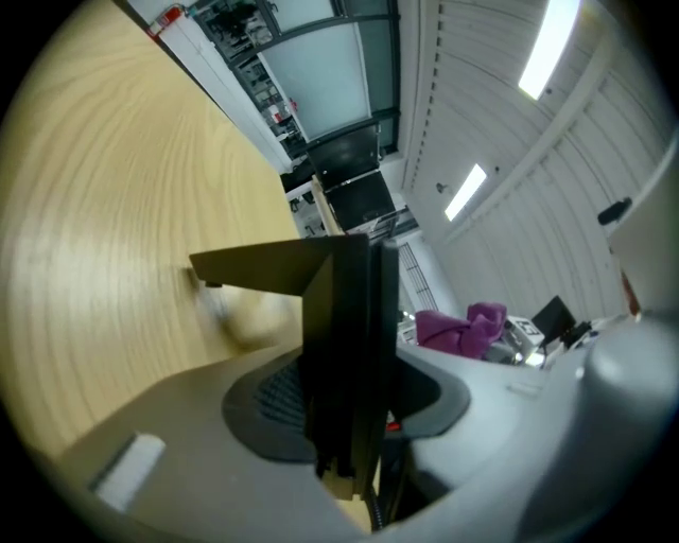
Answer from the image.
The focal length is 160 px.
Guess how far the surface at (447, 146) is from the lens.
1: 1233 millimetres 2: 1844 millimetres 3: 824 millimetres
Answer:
2: 1844 millimetres
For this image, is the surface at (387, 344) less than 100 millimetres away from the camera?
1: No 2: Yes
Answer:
2: Yes
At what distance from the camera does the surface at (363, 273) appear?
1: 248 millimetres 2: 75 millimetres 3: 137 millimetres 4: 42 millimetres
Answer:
2: 75 millimetres
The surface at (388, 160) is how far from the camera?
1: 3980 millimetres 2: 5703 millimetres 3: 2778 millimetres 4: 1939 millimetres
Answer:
3: 2778 millimetres
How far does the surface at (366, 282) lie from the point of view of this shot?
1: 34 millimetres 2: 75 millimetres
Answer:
2: 75 millimetres
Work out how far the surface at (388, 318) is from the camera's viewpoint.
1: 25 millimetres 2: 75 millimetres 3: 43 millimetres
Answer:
2: 75 millimetres
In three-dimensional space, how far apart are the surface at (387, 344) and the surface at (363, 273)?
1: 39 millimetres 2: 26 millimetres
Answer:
1: 39 millimetres
